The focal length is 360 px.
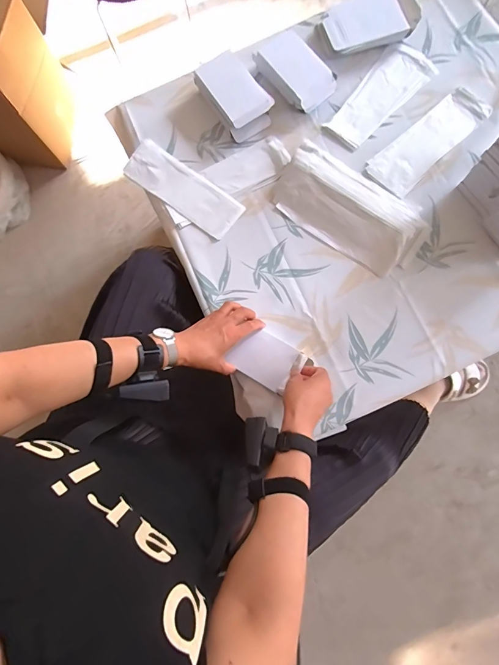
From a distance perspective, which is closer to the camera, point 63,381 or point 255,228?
point 63,381

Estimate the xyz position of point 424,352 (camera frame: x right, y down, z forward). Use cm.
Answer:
(31.4, 3.7, 64.4)

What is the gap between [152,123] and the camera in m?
0.761

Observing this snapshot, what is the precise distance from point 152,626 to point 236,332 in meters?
0.408

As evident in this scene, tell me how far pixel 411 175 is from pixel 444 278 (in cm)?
21.7

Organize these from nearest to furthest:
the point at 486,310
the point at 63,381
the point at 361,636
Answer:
the point at 63,381 → the point at 486,310 → the point at 361,636

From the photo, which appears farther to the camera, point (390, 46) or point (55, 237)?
point (55, 237)

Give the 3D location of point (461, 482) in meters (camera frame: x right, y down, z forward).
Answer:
(0.622, 0.440, 1.054)

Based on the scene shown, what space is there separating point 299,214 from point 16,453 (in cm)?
60.9

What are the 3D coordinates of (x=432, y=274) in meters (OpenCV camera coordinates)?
(0.344, -0.109, 0.677)

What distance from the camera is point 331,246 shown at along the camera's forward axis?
2.276ft

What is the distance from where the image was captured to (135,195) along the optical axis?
125.7cm

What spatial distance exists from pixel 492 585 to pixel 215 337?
3.836 ft

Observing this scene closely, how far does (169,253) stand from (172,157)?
0.205 metres

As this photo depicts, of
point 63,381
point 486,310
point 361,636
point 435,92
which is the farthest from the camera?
point 361,636

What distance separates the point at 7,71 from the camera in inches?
38.29

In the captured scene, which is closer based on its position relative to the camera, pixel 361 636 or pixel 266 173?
pixel 266 173

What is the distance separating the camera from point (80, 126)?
1377mm

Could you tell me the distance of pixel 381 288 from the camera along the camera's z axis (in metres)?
0.669

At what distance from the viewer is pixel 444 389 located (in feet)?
3.281

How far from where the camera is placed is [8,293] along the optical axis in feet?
4.078

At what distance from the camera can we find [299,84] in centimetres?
69.4

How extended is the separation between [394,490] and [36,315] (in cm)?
126.5
